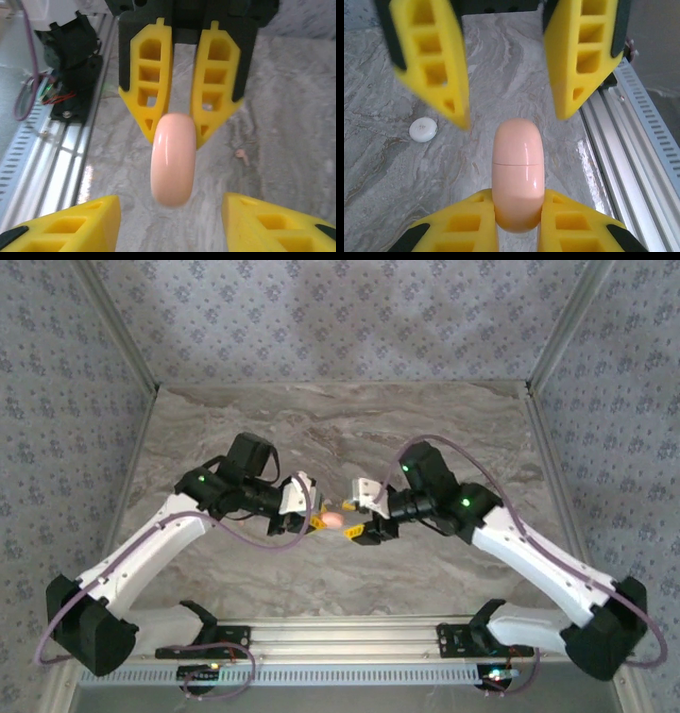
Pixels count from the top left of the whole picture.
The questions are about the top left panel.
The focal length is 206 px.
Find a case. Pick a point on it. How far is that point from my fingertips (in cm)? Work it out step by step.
Where the fingertips would meet: pixel (170, 203), depth: about 9.3 cm
Case: pixel (173, 160), depth: about 8.5 cm
Forward = object depth - fingertip depth = 8.5 - 9.3 = -0.8 cm
Right of the fingertips: about 0.1 cm
Down from the fingertips: about -2.1 cm
Total distance = sqrt(forward^2 + right^2 + down^2) = sqrt((-0.8)^2 + 0.1^2 + (-2.1)^2) = 2.2 cm
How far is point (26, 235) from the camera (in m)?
0.060
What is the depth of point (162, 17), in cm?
9.7
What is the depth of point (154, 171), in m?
0.085
